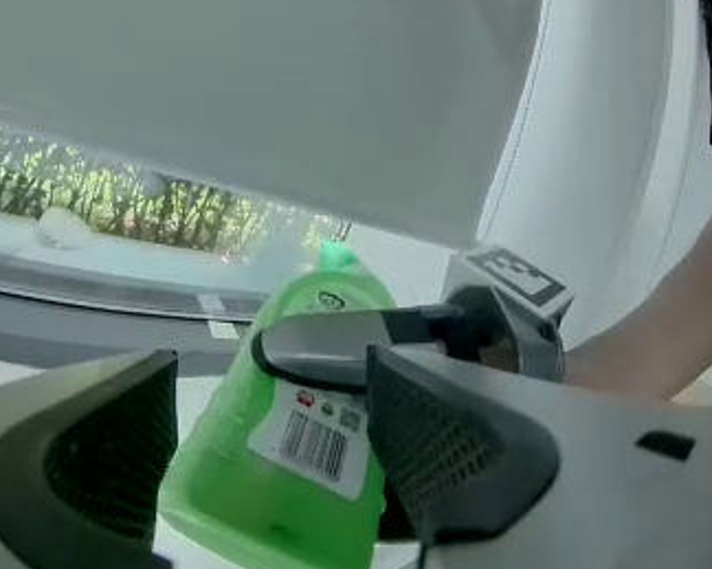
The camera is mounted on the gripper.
Between the bottle at pixel (286,451) and the spot at (306,324), the object deeper in the scene is the spot at (306,324).
From where the picture was taken, the spot at (488,80) is about 0.476 meters away.
The distance from the camera to the spot at (240,227) is 0.513 meters.
